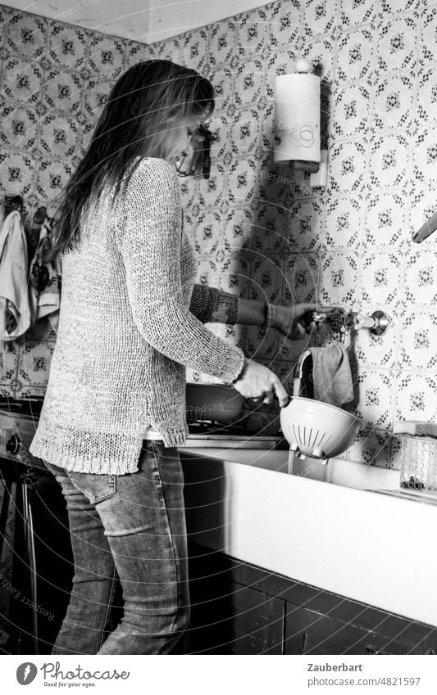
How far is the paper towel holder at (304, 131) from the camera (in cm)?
144.2
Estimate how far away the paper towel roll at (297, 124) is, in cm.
142.1
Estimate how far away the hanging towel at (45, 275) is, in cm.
180.4
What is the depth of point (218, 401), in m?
1.48
